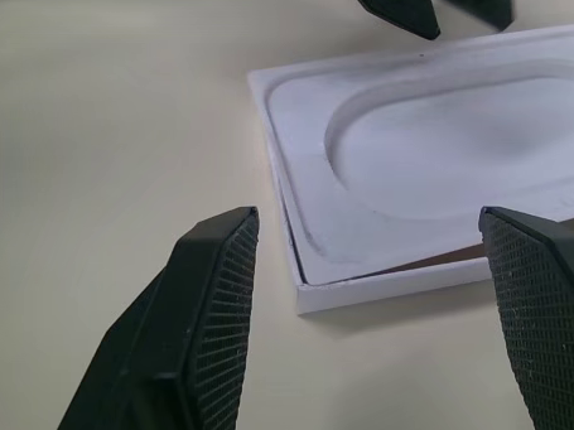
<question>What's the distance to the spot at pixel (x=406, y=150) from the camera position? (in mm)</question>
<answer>Approx. 193 mm.</answer>
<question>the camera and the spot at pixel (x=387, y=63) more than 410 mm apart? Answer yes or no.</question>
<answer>No.</answer>
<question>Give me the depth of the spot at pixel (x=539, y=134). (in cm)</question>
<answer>Approx. 19.3 cm.</answer>
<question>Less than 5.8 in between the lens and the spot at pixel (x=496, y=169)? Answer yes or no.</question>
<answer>No.</answer>
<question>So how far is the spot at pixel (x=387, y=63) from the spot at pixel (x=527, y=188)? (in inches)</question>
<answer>Approx. 3.0 in.</answer>
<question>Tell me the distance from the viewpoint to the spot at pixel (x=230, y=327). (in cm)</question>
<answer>Approx. 7.6 cm.</answer>
